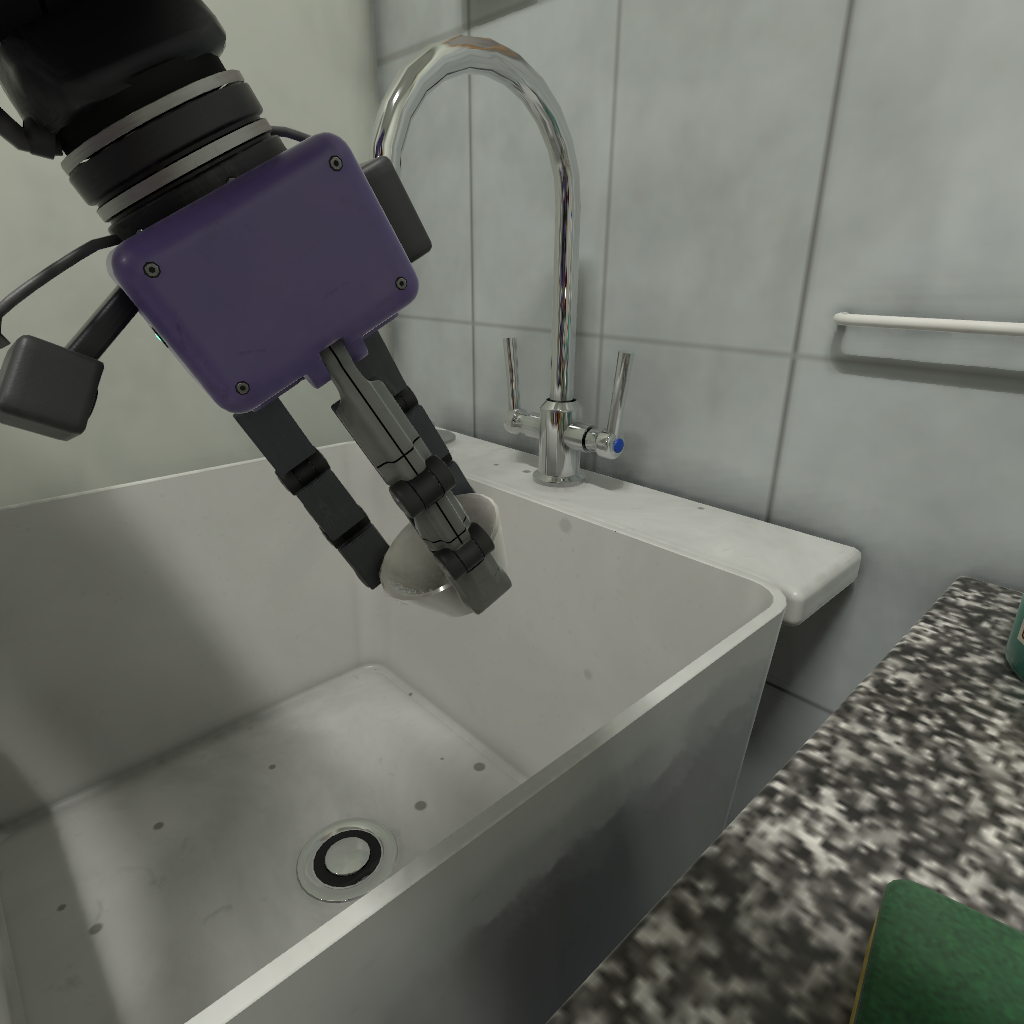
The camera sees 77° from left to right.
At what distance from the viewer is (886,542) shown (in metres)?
0.494

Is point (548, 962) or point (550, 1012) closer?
point (548, 962)

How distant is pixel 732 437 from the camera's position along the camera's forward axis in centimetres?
56.7

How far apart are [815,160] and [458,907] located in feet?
1.721

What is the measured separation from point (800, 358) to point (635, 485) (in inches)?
7.66

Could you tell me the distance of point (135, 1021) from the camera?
464 millimetres

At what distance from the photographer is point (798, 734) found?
0.590 metres

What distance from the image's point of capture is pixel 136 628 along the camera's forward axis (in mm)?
664

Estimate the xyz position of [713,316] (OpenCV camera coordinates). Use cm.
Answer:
(17.4, -16.9, 55.3)

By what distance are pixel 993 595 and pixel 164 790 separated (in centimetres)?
76.4

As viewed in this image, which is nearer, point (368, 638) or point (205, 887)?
point (205, 887)

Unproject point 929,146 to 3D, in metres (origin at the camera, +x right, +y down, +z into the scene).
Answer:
(0.272, -0.238, 0.416)

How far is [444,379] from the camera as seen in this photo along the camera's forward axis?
0.851 meters

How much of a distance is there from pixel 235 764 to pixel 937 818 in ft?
2.203

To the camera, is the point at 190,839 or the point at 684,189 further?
the point at 190,839

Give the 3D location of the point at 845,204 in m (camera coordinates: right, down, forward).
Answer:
(0.240, -0.221, 0.459)

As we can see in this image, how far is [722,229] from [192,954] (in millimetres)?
727

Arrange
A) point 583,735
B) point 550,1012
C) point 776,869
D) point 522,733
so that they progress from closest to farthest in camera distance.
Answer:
1. point 776,869
2. point 550,1012
3. point 583,735
4. point 522,733

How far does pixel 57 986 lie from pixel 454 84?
0.910 m

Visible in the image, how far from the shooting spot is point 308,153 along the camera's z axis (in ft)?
0.619

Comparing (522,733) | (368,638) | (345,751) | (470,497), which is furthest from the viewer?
(368,638)

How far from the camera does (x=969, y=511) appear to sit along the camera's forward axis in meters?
0.449

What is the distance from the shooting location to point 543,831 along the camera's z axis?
28.1 cm
